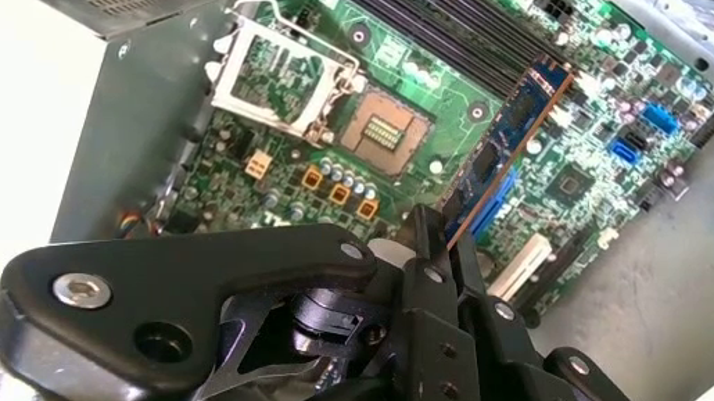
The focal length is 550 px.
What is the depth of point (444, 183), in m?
0.33
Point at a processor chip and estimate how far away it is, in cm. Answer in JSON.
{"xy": [387, 131], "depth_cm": 30.9}
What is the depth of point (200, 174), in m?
0.32
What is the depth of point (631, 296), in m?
0.31
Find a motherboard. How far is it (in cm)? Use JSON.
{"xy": [365, 82], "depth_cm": 29.4}
